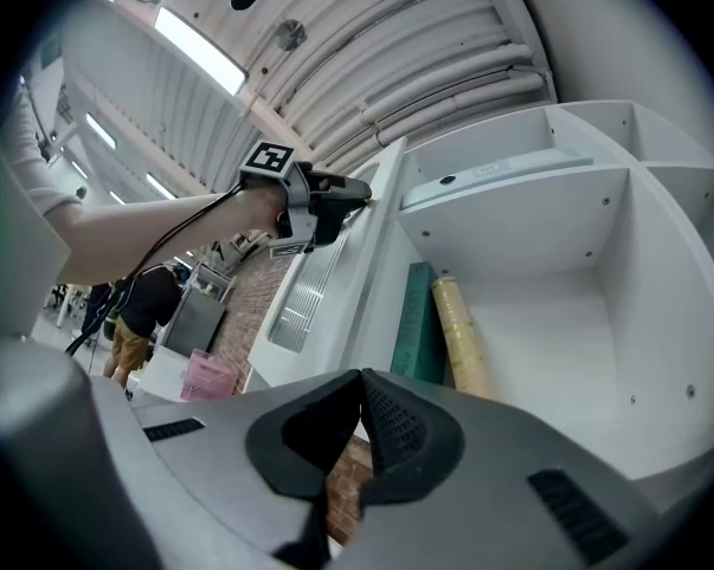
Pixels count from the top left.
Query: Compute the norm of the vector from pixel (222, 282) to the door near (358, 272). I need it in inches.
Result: 136.0 in
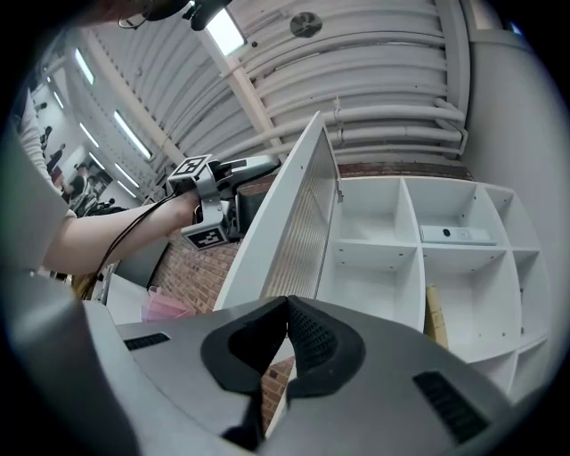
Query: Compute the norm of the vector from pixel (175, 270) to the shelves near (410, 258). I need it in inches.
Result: 82.3 in
